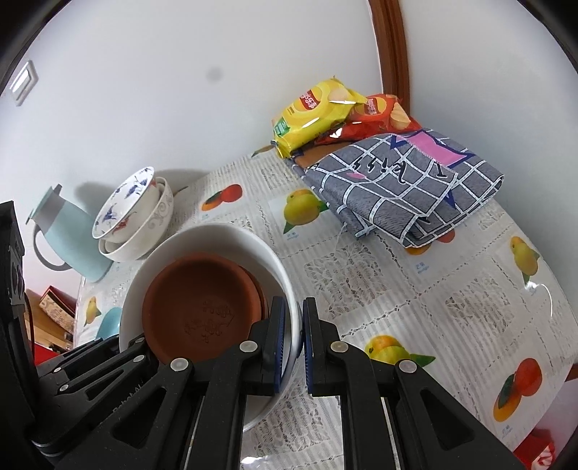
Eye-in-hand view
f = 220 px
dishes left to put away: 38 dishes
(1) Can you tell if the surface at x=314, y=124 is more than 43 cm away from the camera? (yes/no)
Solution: No
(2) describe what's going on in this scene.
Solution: a black gripper is reaching over a table, right at a big white bowl with brown dishware inside it. around it are a blue-grey pitcher, some stacked white dishes, a yellow and a red snack-style bag, and a folded dark cloth with white grid lines. the table is covered in a pale fruit-print cloth and sits against white walls.
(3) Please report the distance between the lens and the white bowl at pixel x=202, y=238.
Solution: 13.4 cm
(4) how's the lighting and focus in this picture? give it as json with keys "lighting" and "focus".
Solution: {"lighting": "bright", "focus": "mostly sharp"}
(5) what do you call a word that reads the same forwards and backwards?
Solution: it's called a palindrome.
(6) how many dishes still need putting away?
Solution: there are 38 dishes left to put away.
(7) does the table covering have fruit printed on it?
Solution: yes, it has a colorful fruit pattern.
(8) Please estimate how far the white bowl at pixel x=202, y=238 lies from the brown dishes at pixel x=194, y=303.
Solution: 4.1 cm
